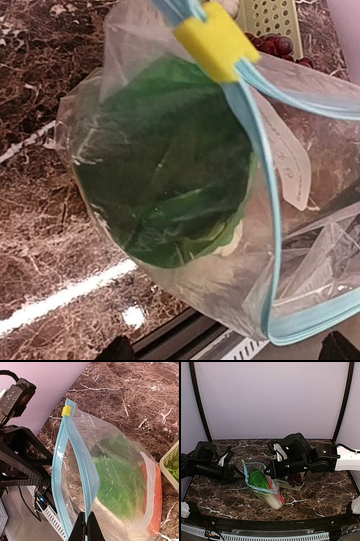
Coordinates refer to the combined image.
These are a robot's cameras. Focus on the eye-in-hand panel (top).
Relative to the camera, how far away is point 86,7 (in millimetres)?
287

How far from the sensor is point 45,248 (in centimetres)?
25.7

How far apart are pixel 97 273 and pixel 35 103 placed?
15.8cm

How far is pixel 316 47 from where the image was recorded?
551 mm

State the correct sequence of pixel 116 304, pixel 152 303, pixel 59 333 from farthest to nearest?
1. pixel 152 303
2. pixel 116 304
3. pixel 59 333

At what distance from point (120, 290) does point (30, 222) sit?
105mm

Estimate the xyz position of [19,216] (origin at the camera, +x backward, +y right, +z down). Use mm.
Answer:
(-246, -132, 30)

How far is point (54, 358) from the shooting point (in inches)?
9.76

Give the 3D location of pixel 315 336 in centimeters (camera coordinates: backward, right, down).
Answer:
(-48.6, 22.8, 27.4)

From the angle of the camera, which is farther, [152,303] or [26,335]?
[152,303]

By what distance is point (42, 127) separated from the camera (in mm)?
262

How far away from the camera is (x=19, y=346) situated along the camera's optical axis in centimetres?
23.2

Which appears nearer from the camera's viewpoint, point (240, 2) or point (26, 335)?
point (26, 335)

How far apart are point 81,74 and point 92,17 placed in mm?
63

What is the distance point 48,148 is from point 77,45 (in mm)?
102

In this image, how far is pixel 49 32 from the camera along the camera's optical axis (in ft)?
0.87

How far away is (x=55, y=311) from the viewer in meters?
0.26
